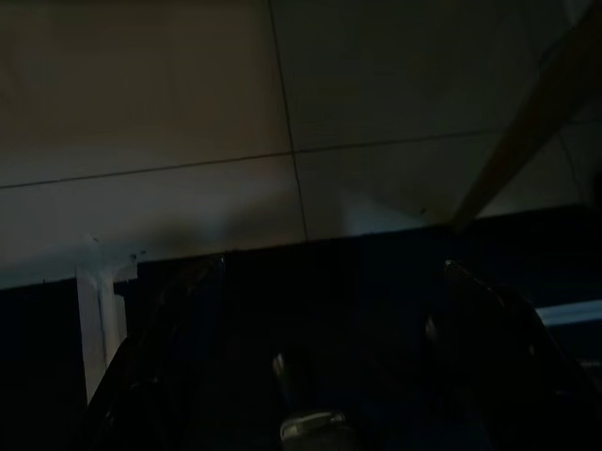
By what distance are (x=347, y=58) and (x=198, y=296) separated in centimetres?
86.9

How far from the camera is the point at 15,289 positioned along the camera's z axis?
0.63 m

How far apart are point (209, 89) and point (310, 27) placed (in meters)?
0.27

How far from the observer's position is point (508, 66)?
2.888 feet

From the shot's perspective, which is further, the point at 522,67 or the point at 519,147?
the point at 522,67

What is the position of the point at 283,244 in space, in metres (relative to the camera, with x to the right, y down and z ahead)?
(-0.038, 0.037, 0.713)

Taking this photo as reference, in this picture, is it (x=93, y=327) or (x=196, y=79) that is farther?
(x=196, y=79)

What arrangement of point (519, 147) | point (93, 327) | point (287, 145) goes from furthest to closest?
1. point (287, 145)
2. point (93, 327)
3. point (519, 147)

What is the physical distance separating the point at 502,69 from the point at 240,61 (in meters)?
0.60

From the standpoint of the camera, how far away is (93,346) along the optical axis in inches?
24.39

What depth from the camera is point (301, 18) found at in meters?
0.86

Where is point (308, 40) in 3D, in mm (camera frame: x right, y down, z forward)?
(8, -413, 854)

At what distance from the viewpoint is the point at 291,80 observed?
0.83 metres

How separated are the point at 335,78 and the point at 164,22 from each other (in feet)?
1.32

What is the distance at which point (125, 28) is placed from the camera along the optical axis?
0.84 meters

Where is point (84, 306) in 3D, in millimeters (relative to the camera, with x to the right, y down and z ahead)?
(-368, 137, 635)

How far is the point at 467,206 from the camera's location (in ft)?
2.25

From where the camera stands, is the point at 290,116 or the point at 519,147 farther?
the point at 290,116

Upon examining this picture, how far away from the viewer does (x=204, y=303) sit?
9.3 centimetres

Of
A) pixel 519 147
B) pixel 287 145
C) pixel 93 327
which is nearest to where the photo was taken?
pixel 519 147

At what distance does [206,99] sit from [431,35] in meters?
0.54

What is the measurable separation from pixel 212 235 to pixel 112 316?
0.21 metres

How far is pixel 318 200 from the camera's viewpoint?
751 mm
